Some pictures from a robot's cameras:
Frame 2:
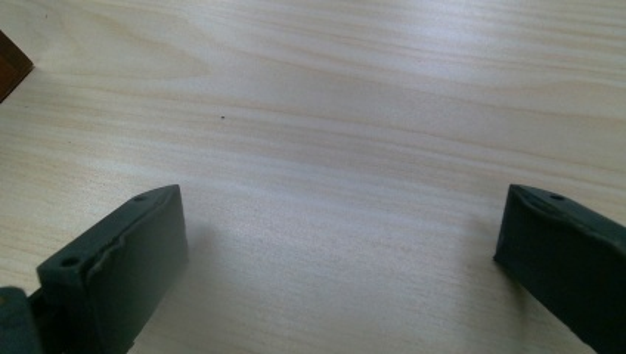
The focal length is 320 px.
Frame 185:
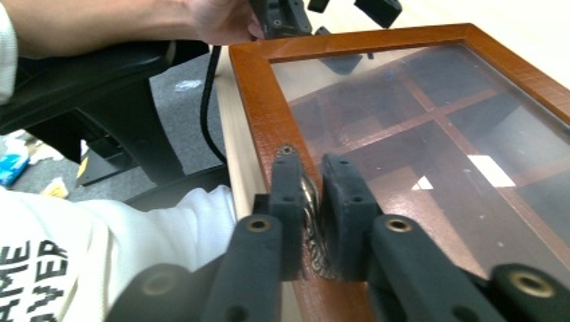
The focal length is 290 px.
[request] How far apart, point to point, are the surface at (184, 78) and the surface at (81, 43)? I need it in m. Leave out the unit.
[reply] 1.520
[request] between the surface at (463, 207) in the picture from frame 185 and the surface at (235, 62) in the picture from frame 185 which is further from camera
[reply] surface at (235, 62) in the picture from frame 185
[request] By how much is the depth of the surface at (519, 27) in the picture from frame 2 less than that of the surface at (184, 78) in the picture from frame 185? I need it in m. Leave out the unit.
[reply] 1.629
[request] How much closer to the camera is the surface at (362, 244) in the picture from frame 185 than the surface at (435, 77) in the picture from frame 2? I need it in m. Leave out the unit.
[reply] 0.059
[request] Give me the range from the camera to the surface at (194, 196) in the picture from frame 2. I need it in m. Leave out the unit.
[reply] 0.117
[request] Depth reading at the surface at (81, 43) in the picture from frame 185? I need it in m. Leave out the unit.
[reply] 0.349
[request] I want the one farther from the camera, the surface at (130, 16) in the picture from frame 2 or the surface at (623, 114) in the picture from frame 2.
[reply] surface at (130, 16) in the picture from frame 2
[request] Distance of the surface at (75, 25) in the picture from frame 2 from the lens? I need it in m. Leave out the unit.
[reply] 0.156
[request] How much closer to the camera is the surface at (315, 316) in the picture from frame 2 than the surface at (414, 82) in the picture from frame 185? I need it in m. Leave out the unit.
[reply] 0.108
